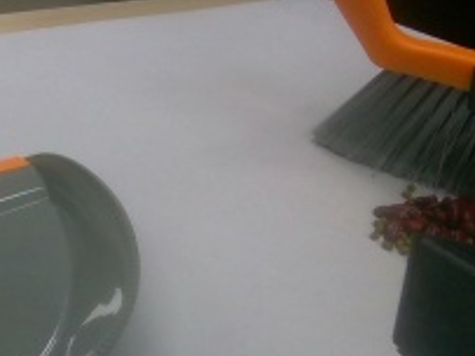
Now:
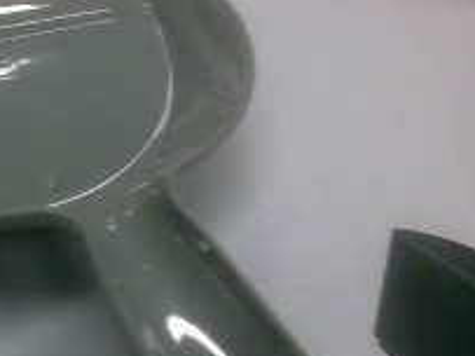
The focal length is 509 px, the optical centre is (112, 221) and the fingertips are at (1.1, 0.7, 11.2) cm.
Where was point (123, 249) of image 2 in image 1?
out of view
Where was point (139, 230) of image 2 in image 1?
out of view
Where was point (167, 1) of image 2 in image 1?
[61, 184]
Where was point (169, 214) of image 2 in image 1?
out of view
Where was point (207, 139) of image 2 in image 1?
[99, 342]
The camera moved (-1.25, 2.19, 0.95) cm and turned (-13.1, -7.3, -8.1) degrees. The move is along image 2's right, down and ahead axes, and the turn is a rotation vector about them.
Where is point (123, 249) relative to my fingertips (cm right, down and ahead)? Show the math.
Match in image 1: out of view, so can't triangulate
Estimated depth ≈ 11.8 cm
Right of the camera = (x − centre x) × depth / focal length = (123 − 112) × 11.8 / 509 = 0.3 cm
Down from the camera = (y − centre y) × depth / focal length = (249 − 221) × 11.8 / 509 = 0.6 cm
From the fingertips = (right, down, depth) − fingertips = (0.3, 0.6, 11.8) − (1.1, 0.7, 11.2) = (-0.8, -0.1, 0.6) cm
If I closed now, would that point be between the fingertips? maybe
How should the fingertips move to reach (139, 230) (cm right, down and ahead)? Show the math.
Match in image 1: out of view, so can't triangulate
Estimated depth ≈ 12.1 cm
Right of the camera = (x − centre x) × depth / focal length = (139 − 112) × 12.1 / 509 = 0.6 cm
Down from the camera = (y − centre y) × depth / focal length = (230 − 221) × 12.1 / 509 = 0.2 cm
From the fingertips = (right, down, depth) − fingertips = (0.6, 0.2, 12.1) − (1.1, 0.7, 11.2) = (-0.5, -0.5, 0.9) cm
If I closed now, would that point be between the fingertips? maybe
